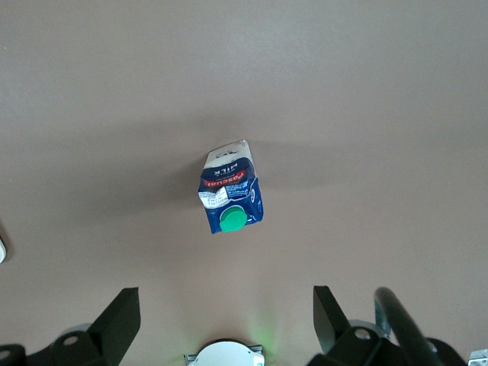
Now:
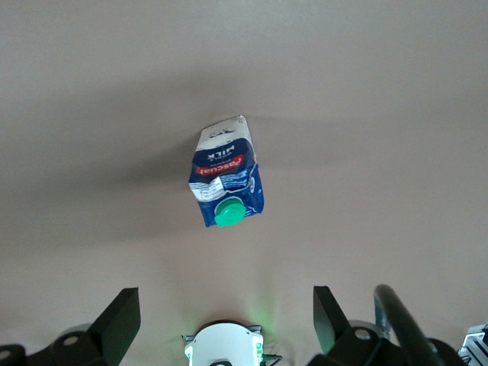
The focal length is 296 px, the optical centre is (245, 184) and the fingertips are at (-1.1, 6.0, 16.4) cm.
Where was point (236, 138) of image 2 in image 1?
[239, 157]
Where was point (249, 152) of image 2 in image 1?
[250, 168]
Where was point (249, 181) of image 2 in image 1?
[250, 191]
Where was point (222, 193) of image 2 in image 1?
[226, 201]
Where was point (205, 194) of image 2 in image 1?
[212, 201]
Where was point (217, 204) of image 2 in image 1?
[222, 211]
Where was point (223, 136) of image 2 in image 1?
[228, 156]
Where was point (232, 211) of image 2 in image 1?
[235, 218]
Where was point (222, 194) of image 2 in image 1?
[226, 202]
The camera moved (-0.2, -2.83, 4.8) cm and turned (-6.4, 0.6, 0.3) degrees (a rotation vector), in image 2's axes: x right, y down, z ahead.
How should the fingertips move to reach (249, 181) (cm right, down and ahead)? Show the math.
Match in image 1: (250, 191)
Lens distortion: small
Without the rotation = (250, 191) rotated by (6.4, -0.6, -0.3) degrees = (247, 158)
Parallax in y = 158 − 181 = -23 px
Pixels from centre = 158 − 184 = -26 px
Depth = (focal length × move down − pixels from centre × move ahead) ÷ parallax = (296 × (-2.83) − (-26) × 4.8) ÷ (-23) = (-837.68 − (-124.8)) ÷ (-23) = -712.88 ÷ (-23) = 31.0 cm
Right of the camera = (x − centre x) × depth ÷ focal length = (249 − 245) × 31.0 ÷ 296 = 0.4 cm
Down from the camera = (y − centre y) × depth ÷ focal length = (181 − 184) × 31.0 ÷ 296 = -0.3 cm
From the fingertips = (right, down, depth) − fingertips = (0.4, -0.3, 31.0) − (-1.1, 6.0, 16.4) = (1.5, -6.3, 14.6) cm
Between the fingers? no
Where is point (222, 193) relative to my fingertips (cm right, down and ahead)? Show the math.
Match in image 1: (226, 201)
Lens distortion: small
Without the rotation = (226, 201) rotated by (6.4, -0.6, -0.3) degrees = (223, 168)
Parallax in y = 168 − 193 = -25 px
Pixels from centre = 168 − 184 = -16 px
Depth = (focal length × move down − pixels from centre × move ahead) ÷ parallax = (296 × (-2.83) − (-16) × 4.8) ÷ (-25) = (-837.68 − (-76.8)) ÷ (-25) = -760.88 ÷ (-25) = 30.4 cm
Right of the camera = (x − centre x) × depth ÷ focal length = (222 − 245) × 30.4 ÷ 296 = -2.4 cm
Down from the camera = (y − centre y) × depth ÷ focal length = (193 − 184) × 30.4 ÷ 296 = 0.9 cm
From the fingertips = (right, down, depth) − fingertips = (-2.4, 0.9, 30.4) − (-1.1, 6.0, 16.4) = (-1.3, -5.1, 14.0) cm
Between the fingers? no
